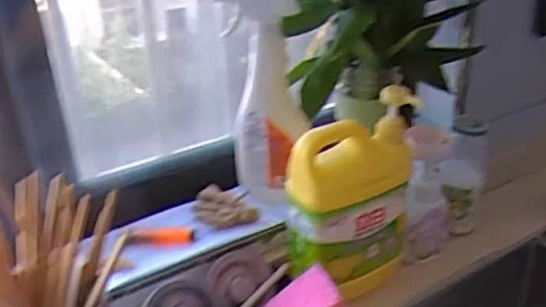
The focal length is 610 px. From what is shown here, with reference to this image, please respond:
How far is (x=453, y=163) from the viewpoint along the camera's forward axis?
0.781 meters

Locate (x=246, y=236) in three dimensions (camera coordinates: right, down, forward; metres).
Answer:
(-0.030, 0.096, 0.713)

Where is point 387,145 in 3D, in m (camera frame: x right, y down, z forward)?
(0.127, -0.009, 0.671)

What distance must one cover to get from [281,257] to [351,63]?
243 millimetres

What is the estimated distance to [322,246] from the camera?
0.656 m

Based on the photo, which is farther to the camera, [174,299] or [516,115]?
[516,115]

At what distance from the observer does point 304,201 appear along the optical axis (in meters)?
0.631

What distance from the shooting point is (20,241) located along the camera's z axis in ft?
1.708

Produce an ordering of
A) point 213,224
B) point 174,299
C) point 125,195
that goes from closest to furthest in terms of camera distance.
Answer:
1. point 174,299
2. point 213,224
3. point 125,195

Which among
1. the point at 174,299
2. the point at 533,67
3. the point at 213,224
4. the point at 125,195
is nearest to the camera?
the point at 174,299

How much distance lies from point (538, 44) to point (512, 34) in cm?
8.1

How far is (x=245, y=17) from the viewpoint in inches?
27.41

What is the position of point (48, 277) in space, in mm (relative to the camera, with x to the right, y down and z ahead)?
(-186, 103, 520)

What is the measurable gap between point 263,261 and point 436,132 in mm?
276

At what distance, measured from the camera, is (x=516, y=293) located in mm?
838

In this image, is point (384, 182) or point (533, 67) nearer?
point (384, 182)

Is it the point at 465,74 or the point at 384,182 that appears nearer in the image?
the point at 384,182

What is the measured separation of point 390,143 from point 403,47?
113 millimetres

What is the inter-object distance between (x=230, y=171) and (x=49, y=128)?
21.5 cm

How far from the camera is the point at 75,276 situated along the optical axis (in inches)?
20.75

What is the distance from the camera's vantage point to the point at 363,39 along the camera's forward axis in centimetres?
68.5

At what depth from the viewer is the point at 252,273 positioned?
0.698 m

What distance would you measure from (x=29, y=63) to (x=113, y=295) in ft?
0.832
